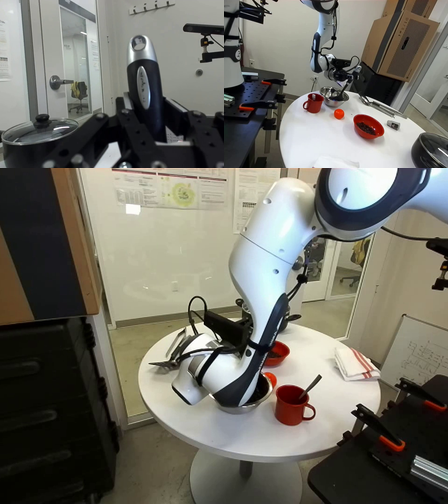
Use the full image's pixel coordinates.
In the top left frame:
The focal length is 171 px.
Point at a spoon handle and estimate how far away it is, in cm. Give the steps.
Pixel: (144, 86)
Edges: (129, 91), (161, 87)
Apparent span = sqrt((161 - 129)^2 + (91 - 87)^2) = 32 px
Actual span ≈ 2.8 cm
Depth = focal length * actual span / apparent span = 171 * 2.8 / 32 = 15.0 cm
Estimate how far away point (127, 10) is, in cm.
186.2
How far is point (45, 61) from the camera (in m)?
1.076
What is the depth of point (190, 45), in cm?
165.5
